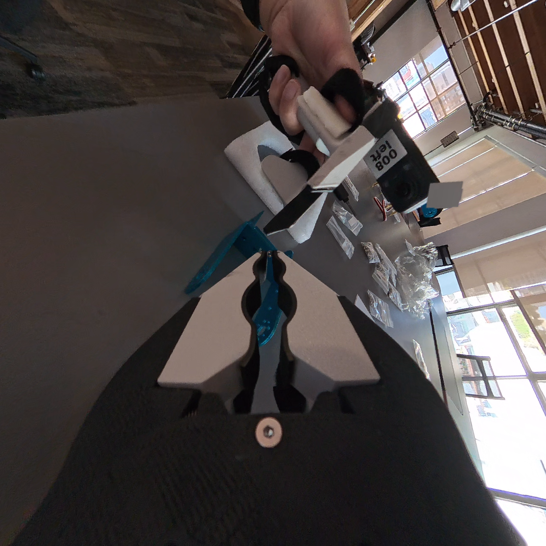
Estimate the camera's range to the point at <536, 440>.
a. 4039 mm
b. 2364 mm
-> b. 2364 mm
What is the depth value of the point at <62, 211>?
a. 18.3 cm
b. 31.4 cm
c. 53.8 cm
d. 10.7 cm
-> d. 10.7 cm
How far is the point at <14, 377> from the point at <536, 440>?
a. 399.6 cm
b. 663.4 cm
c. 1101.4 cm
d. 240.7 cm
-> a. 399.6 cm
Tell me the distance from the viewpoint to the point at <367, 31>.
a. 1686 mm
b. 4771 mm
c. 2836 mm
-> b. 4771 mm
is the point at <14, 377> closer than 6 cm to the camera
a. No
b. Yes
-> a. No
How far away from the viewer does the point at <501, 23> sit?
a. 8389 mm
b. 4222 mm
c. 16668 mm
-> b. 4222 mm
